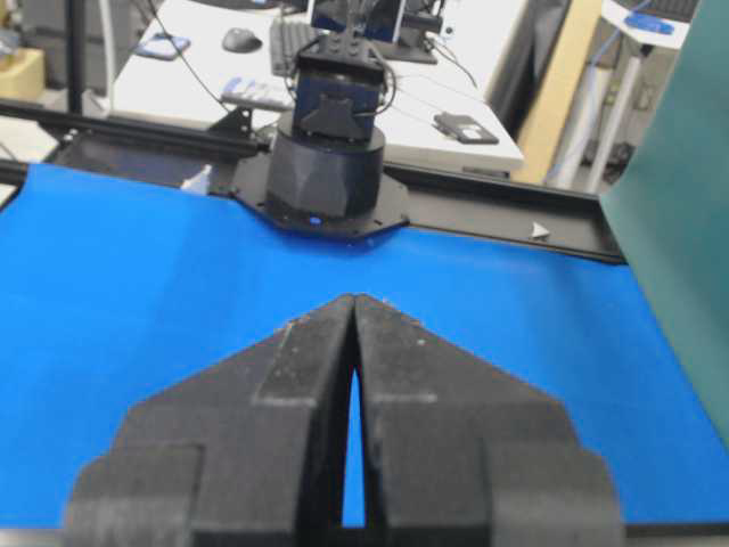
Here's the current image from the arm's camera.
In this image, the depth of the surface at (40, 24) is roughly 301.5 centimetres.
As for the surface at (37, 58) and the surface at (357, 146), the farther away is the surface at (37, 58).
Ranking the surface at (134, 243) and the surface at (268, 366) by depth, the farther comes out as the surface at (134, 243).
A string stretched from the surface at (268, 366) to the surface at (332, 285) would measure 60.3 centimetres.
Judging by eye, the surface at (211, 466) is 7.8 centimetres from the camera.
The real-world distance between the surface at (211, 466) and the surface at (40, 24) is approximately 338.1 centimetres.
In camera coordinates, the surface at (332, 285) has a depth of 70.8 centimetres.
Taking depth into account, the surface at (134, 243) and the surface at (357, 146) are 24.4 centimetres apart.
